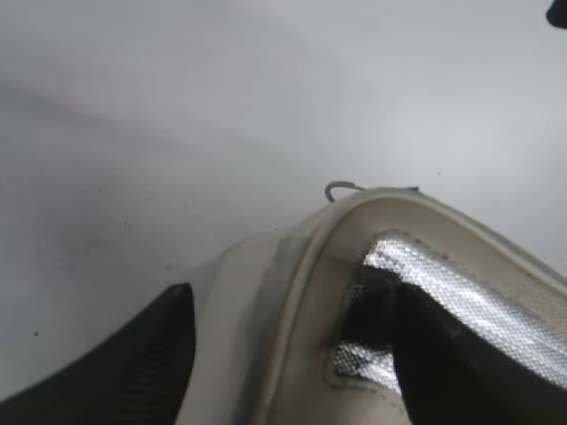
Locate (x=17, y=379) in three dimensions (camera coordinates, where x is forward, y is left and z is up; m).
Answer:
(0.219, 0.133, -0.090)

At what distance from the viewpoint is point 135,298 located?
0.239 m

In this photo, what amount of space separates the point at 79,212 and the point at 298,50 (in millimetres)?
167

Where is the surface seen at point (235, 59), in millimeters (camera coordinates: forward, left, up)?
(274, 30, 87)

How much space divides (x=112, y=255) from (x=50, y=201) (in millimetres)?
44

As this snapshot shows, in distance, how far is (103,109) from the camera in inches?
9.84

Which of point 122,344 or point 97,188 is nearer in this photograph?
point 122,344

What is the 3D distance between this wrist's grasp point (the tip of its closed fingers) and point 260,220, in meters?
0.146

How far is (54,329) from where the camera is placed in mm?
227

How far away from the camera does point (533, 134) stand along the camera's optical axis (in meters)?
0.323

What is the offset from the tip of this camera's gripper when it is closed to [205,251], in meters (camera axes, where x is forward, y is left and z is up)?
(0.132, 0.048, 0.004)

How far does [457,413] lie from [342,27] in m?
0.266

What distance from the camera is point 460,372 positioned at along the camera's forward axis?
80 mm

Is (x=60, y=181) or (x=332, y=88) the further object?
(x=332, y=88)

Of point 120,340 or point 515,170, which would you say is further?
point 515,170

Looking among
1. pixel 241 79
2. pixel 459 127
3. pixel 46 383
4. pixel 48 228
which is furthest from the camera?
pixel 459 127

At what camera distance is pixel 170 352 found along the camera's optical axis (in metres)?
0.098

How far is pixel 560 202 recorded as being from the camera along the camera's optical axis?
0.320 m

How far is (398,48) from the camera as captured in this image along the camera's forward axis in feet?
1.002

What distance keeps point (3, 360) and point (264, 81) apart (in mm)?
209

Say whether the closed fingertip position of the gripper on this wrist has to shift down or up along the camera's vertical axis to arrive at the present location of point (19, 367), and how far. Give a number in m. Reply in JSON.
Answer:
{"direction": "down", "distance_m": 0.050}

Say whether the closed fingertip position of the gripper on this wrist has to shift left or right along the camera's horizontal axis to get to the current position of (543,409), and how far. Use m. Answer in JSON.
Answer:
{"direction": "right", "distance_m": 0.036}

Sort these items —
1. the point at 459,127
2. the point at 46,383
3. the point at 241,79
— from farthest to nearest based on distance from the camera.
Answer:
the point at 459,127
the point at 241,79
the point at 46,383

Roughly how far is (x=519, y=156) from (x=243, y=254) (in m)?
0.214

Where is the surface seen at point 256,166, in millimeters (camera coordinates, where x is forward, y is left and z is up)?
(268, 17, 19)

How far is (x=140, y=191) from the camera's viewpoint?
24.8cm

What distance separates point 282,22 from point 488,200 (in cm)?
18.6
